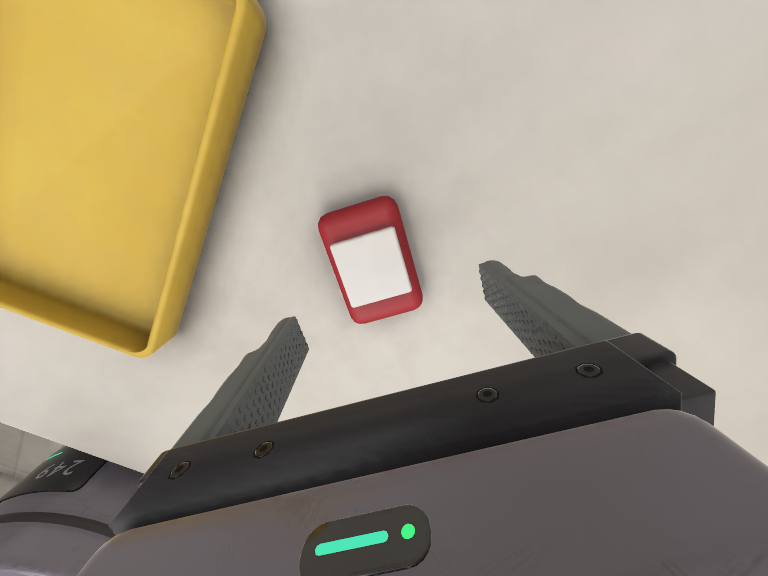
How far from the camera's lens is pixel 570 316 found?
100 millimetres

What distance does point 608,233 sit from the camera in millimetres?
318

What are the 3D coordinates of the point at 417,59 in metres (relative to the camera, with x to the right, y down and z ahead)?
(0.029, -0.196, 0.266)

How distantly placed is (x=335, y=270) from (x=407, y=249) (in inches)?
2.88

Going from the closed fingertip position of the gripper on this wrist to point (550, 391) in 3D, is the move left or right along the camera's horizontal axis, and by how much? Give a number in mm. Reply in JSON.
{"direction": "right", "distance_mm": 29}

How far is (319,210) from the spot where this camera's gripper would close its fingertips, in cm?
16.6

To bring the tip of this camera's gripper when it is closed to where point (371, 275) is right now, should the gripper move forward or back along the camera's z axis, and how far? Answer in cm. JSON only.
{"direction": "forward", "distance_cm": 10.8}

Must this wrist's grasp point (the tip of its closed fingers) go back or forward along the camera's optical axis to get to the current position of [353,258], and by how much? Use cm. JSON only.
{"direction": "forward", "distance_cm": 10.3}

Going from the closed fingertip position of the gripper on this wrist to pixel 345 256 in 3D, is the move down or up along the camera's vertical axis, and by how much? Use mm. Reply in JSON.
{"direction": "up", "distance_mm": 41}

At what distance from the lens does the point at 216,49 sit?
0.26m

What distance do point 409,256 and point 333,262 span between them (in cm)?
7.4

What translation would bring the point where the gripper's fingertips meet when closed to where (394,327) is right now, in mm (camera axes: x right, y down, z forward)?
(8, 33, 167)

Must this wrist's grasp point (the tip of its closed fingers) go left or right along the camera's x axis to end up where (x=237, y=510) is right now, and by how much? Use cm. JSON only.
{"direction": "left", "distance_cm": 3.0}

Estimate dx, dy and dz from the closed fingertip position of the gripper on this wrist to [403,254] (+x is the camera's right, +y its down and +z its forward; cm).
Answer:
(1.5, -4.4, 11.1)

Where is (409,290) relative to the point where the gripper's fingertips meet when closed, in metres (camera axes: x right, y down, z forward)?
(0.021, -0.010, 0.114)

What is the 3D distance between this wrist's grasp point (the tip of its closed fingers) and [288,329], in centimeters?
5.9

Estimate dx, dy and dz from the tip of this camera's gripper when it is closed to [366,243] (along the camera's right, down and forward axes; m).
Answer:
(-0.020, -0.053, 0.098)

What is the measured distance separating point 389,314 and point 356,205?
0.369 feet

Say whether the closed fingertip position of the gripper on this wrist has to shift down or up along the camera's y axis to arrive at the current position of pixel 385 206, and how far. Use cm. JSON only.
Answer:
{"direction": "up", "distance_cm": 8.6}

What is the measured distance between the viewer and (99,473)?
1.442ft
